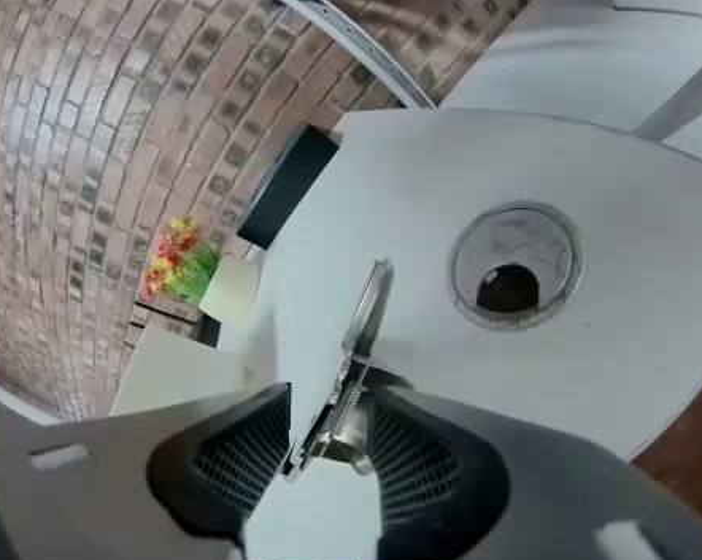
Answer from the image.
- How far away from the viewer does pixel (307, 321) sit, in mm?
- 219mm
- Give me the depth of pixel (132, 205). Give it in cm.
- 43.6cm
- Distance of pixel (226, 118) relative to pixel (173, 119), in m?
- 0.116m
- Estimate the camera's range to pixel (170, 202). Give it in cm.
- 46.5cm
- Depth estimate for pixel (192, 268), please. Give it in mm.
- 321mm
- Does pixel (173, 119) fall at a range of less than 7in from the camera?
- no
